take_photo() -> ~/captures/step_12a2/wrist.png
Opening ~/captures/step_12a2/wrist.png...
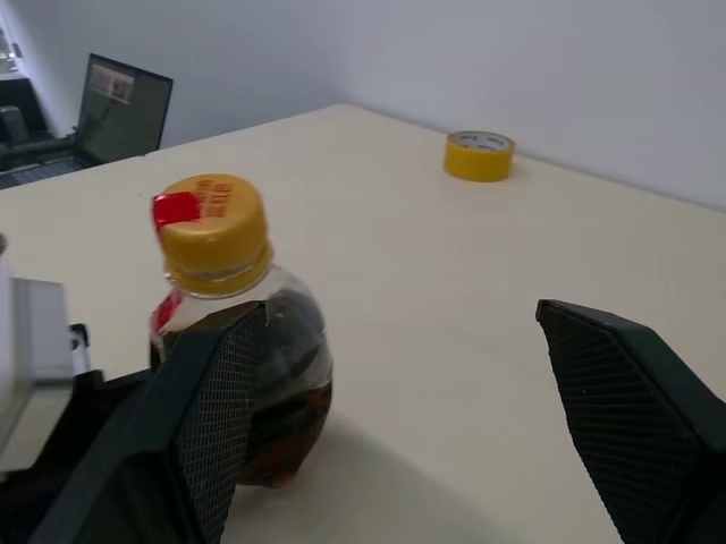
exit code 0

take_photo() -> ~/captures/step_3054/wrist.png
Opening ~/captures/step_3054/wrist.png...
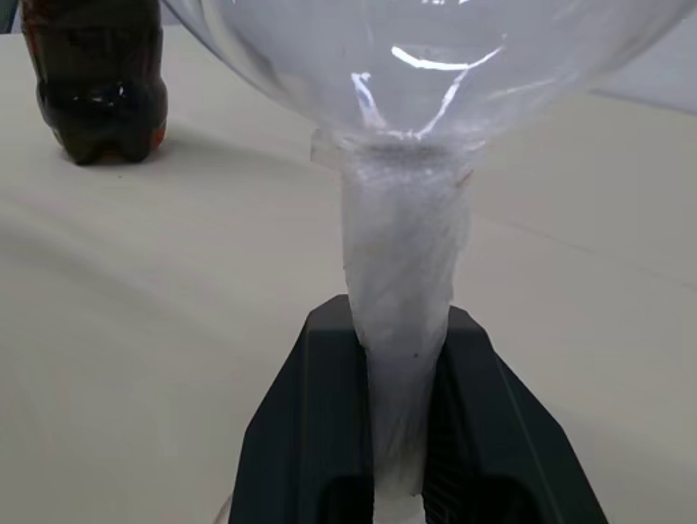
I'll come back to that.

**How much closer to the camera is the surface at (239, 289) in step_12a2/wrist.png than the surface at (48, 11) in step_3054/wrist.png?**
0.102 m

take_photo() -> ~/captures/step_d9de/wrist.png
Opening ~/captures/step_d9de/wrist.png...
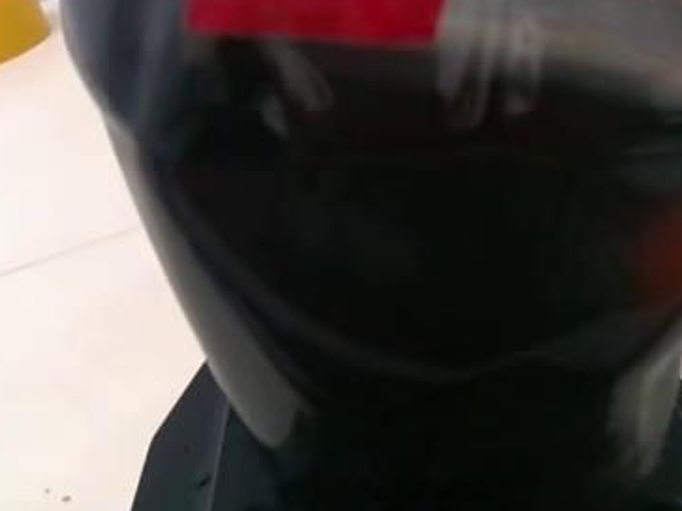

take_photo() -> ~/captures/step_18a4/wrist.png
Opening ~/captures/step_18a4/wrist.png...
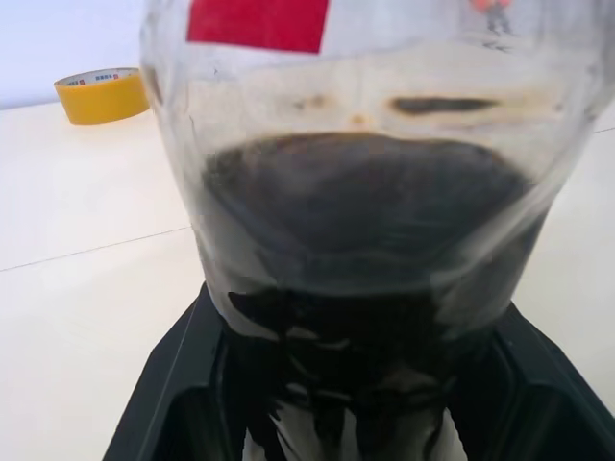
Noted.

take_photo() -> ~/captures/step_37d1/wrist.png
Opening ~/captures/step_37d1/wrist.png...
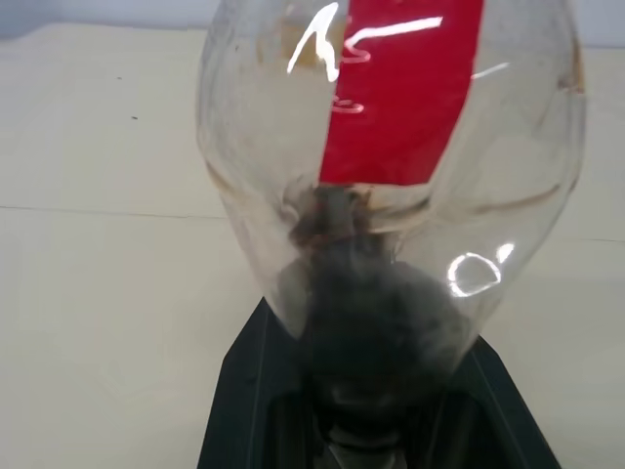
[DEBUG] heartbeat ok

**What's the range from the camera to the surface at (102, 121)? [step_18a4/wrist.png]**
0.389 m

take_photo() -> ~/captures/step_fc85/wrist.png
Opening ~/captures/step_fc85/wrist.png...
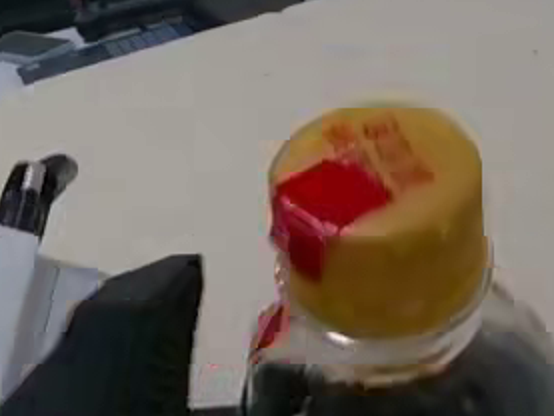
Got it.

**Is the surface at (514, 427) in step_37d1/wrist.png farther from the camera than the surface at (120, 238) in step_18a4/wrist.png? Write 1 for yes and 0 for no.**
0

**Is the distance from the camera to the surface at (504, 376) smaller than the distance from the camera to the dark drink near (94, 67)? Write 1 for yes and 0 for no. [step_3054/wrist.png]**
1

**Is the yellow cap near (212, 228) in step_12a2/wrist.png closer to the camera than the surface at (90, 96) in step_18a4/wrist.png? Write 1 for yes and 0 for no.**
1

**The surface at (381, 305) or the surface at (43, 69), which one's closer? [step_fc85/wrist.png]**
The surface at (381, 305)

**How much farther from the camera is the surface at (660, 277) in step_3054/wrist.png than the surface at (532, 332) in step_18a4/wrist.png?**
0.162 m

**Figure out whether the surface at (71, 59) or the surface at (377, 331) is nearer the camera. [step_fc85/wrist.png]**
The surface at (377, 331)

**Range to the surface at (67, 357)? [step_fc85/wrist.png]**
0.075 m

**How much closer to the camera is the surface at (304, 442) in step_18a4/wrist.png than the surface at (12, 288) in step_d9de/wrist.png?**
0.175 m

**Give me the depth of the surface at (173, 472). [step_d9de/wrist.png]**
0.069 m

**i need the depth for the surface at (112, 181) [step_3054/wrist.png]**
0.273 m

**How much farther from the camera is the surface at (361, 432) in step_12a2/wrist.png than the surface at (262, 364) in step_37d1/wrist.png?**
0.185 m

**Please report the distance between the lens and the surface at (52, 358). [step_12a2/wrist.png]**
0.110 m

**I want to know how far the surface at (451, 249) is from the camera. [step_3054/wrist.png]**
0.068 m

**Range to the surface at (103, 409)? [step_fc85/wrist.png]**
0.070 m

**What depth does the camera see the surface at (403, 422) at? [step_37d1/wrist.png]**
0.068 m

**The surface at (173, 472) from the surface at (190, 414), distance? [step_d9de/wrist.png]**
0.008 m

